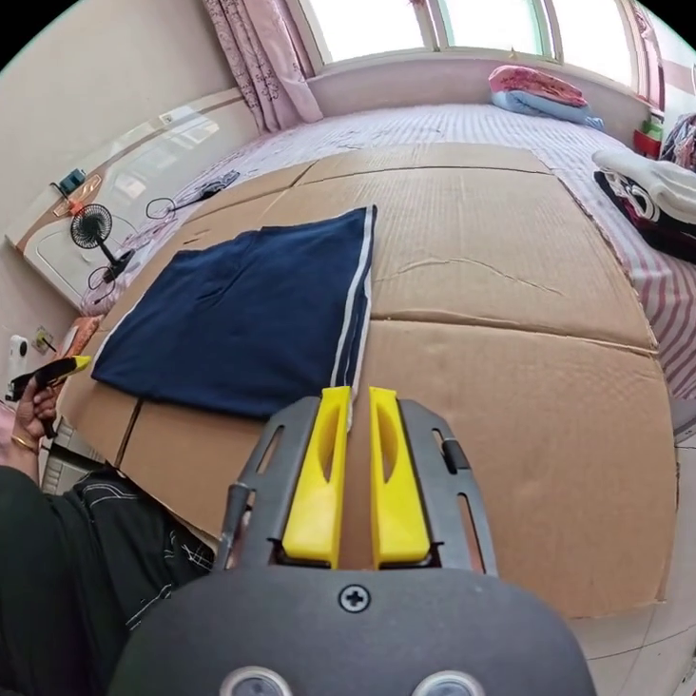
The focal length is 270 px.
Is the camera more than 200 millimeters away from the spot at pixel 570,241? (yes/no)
yes
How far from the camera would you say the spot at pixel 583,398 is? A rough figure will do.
292 millimeters
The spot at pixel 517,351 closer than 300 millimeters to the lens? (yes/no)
no
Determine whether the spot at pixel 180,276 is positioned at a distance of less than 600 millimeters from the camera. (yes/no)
no
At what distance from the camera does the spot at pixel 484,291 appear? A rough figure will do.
455 millimeters
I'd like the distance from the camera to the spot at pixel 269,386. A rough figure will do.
446 millimeters
